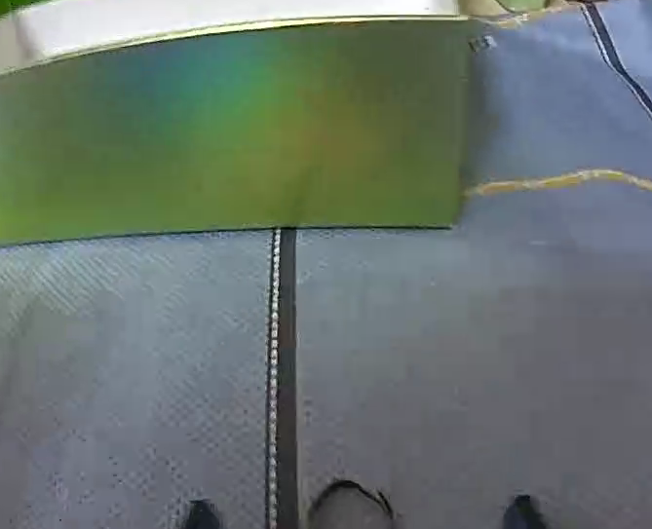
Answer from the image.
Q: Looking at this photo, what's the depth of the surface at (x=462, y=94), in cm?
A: 15.8 centimetres, roughly.
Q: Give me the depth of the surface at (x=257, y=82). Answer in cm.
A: The surface at (x=257, y=82) sits about 16.0 centimetres away.
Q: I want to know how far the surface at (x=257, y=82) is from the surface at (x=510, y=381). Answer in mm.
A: That's roughly 105 millimetres.
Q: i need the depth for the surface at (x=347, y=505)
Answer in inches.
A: About 5.1 inches.
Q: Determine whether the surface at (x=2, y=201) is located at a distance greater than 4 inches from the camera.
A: yep
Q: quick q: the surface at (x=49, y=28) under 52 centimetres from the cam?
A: yep
